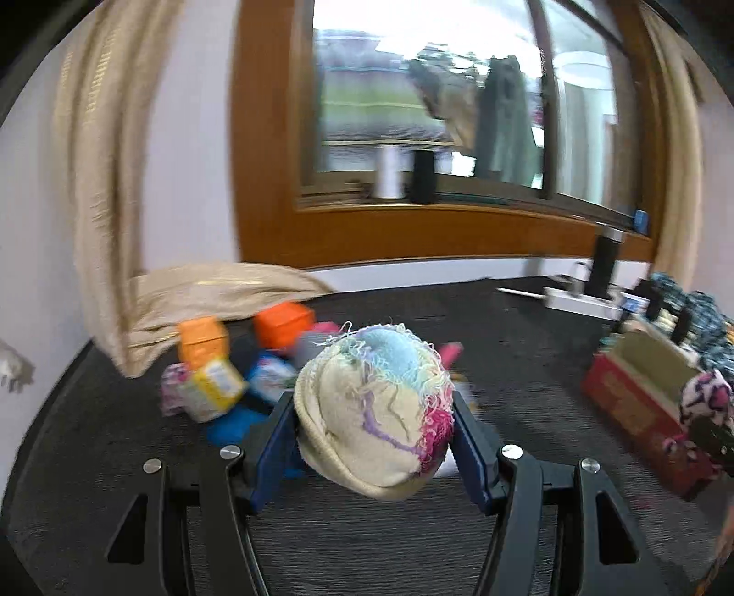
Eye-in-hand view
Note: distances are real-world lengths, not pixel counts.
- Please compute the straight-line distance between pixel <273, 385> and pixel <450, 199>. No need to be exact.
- 479 mm
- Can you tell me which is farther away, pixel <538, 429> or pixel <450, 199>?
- pixel <450, 199>
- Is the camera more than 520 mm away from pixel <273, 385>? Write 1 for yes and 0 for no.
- 0
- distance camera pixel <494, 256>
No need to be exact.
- 583 mm
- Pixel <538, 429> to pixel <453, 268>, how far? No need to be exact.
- 405 mm
